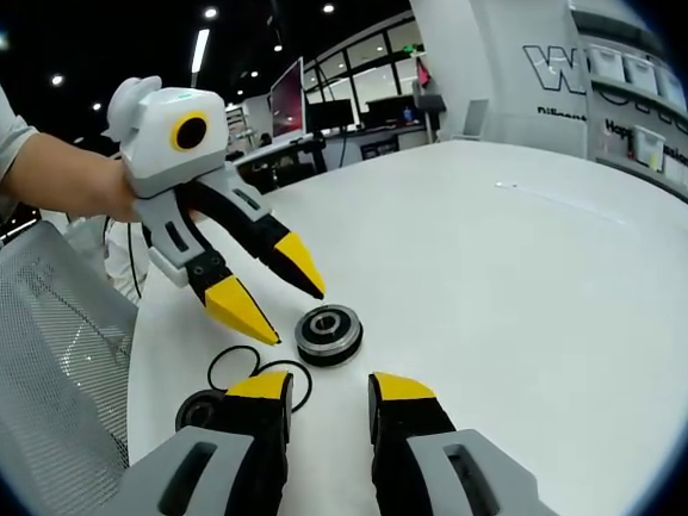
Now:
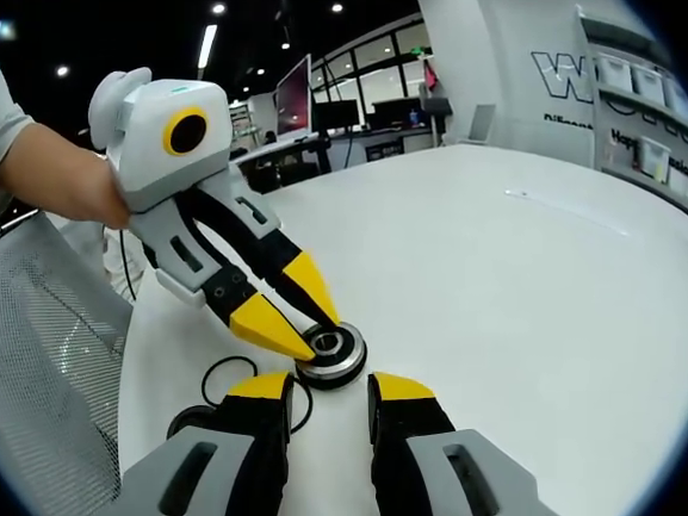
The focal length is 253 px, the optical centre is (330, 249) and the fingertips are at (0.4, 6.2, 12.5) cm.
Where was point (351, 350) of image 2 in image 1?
[347, 330]
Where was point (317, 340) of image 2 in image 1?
[317, 321]
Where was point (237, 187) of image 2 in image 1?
[233, 181]
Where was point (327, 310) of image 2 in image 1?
[315, 281]
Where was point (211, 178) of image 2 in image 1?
[210, 173]
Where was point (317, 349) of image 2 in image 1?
[317, 329]
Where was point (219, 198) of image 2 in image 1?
[218, 189]
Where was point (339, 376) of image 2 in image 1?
[336, 352]
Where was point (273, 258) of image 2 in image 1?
[266, 237]
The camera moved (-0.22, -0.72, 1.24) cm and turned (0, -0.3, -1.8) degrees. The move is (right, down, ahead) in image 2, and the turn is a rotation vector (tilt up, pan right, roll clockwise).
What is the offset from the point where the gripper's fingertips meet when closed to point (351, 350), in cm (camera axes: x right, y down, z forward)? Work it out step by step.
Match in image 1: (347, 330)
Lens distortion: too large to triangulate
Estimated depth ~ 13.0 cm
Right of the camera ~ 1.1 cm
Down from the camera ~ 5.6 cm
From the fingertips = (right, down, depth) - fingertips = (1.1, 5.6, 13.0) - (0.4, 6.2, 12.5) = (0.7, -0.6, 0.5) cm
Would closing now pinch that exact spot? yes
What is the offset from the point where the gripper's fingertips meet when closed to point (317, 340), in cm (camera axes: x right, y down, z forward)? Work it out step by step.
Match in image 1: (317, 321)
Lens distortion: too large to triangulate
Estimated depth ~ 14.0 cm
Right of the camera ~ -0.7 cm
Down from the camera ~ 5.3 cm
From the fingertips = (right, down, depth) - fingertips = (-0.7, 5.3, 14.0) - (0.4, 6.2, 12.5) = (-1.1, -0.9, 1.5) cm
Would closing now pinch that exact spot? maybe
